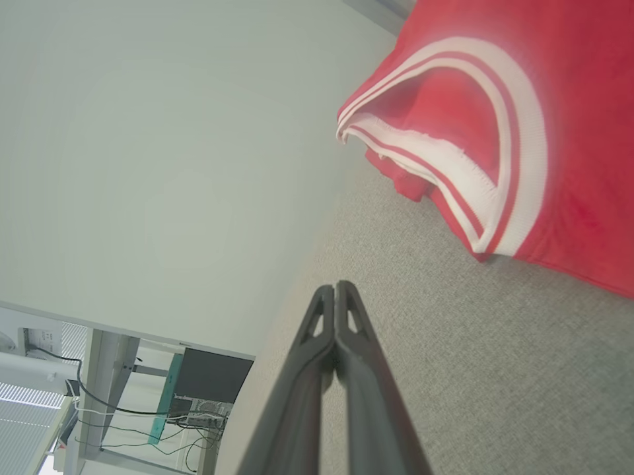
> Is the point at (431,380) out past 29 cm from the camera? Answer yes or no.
No.
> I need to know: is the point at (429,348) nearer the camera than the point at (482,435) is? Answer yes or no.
No.
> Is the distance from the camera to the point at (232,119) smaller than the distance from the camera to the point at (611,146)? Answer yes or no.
No.
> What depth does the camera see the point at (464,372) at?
Maybe 16.3 cm.
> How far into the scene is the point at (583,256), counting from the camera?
Around 11.9 cm.
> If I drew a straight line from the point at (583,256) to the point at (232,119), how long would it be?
I'd say 64.3 cm.
